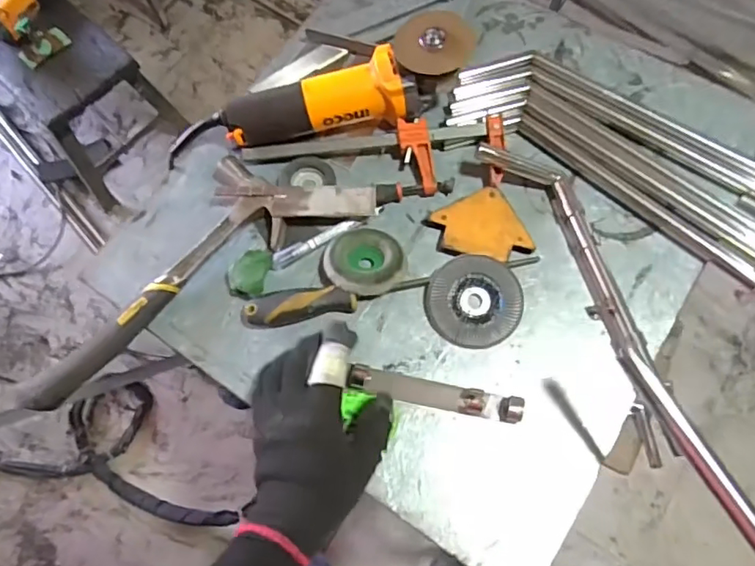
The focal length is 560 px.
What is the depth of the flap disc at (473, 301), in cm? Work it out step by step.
Edges: (423, 301), (523, 301)
Actual size across the line of sight ≈ 10.2 cm
Size in pixels = 523 - 423 = 100 px
Distance from the camera = focal length × actual size / size in pixels = 560 × 10.2 / 100 = 57.1 cm
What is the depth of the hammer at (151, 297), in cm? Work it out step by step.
Edges: (23, 408), (255, 176)
Actual size across the line of sight ≈ 34.1 cm
Size in pixels = √((255 - 23)² + (408 - 176)²) = 328 px
Distance from the camera = focal length × actual size / size in pixels = 560 × 34.1 / 328 = 58.2 cm
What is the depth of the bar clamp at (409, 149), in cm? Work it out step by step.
Edges: (245, 159), (504, 141)
Actual size across the line of sight ≈ 28.5 cm
Size in pixels = √((504 - 245)² + (159 - 141)²) = 260 px
Distance from the camera = focal length × actual size / size in pixels = 560 × 28.5 / 260 = 61.4 cm
